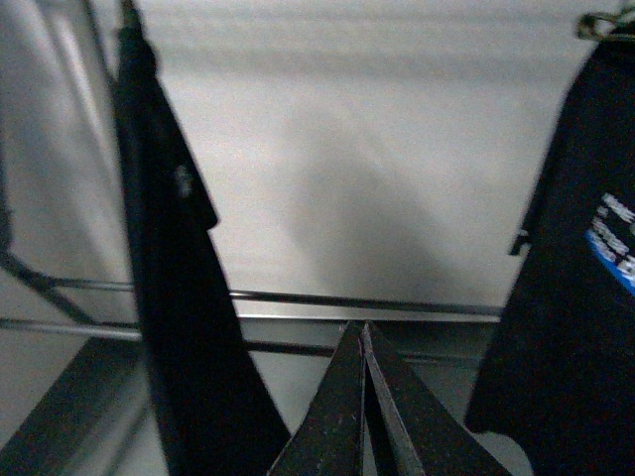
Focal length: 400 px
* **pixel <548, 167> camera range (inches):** 21.4
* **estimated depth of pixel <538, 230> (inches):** 22.9
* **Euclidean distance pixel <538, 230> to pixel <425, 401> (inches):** 23.6
